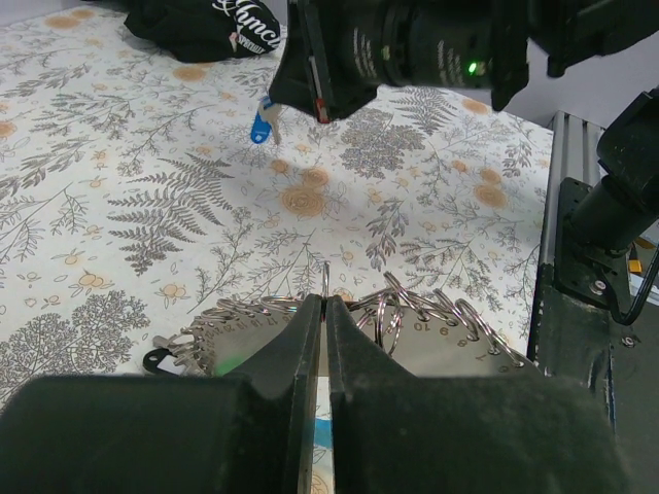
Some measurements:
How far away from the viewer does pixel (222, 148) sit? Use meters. 0.421 m.
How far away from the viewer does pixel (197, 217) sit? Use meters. 0.352 m.
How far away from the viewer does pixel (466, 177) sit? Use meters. 0.472 m.
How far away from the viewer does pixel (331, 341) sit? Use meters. 0.100 m.
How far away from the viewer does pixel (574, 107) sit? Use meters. 0.638 m.
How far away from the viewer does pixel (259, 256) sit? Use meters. 0.337 m.
